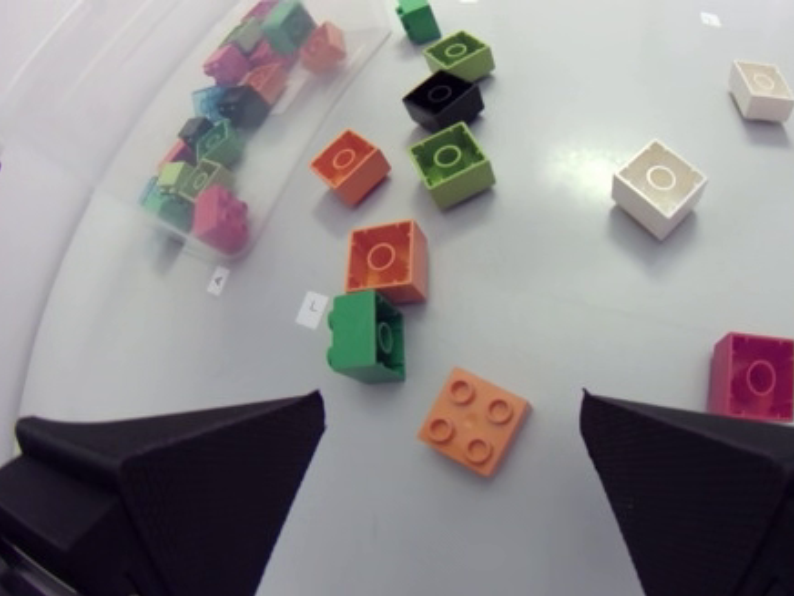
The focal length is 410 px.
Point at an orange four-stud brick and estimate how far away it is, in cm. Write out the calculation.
Location: (472, 423)
Edges: (436, 401), (512, 443)
Apparent size = sqrt((512 - 436)^2 + (443 - 401)^2) = 87 px
Physical size ≈ 3.2 cm
Distance from the camera = focal length * physical size / apparent size = 410 * 3.2 / 87 = 15.1 cm
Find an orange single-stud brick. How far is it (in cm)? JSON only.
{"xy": [390, 259], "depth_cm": 18.7}
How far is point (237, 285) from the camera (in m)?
0.228
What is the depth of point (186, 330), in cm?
22.9
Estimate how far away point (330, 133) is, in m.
0.253
